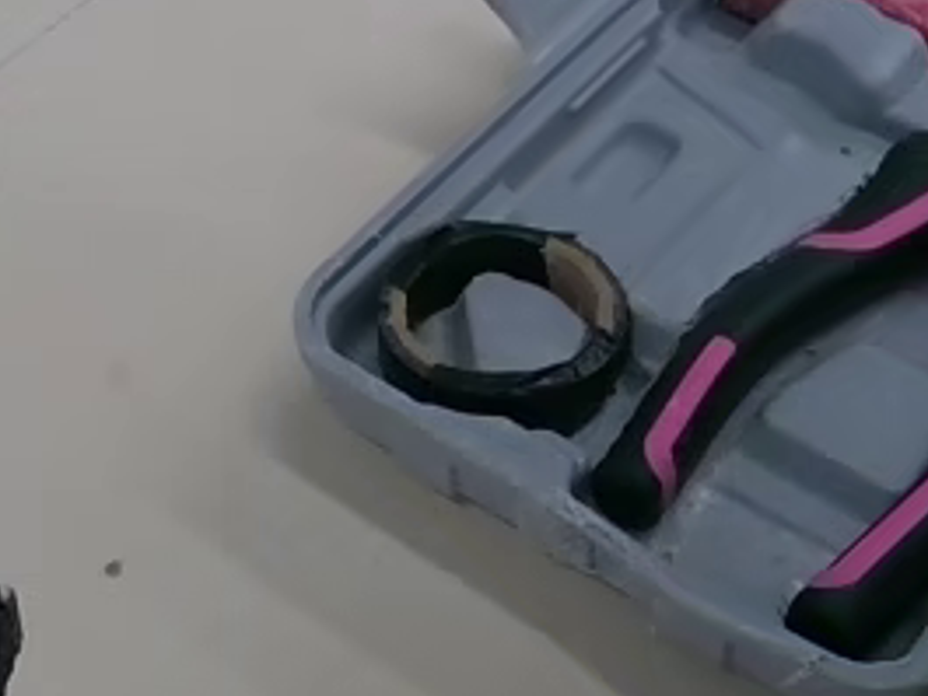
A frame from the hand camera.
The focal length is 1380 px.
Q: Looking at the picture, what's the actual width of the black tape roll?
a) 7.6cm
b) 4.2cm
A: b) 4.2cm
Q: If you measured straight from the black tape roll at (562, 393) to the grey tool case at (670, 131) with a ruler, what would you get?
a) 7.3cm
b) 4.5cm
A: a) 7.3cm
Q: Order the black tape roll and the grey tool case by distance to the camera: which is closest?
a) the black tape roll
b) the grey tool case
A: a) the black tape roll
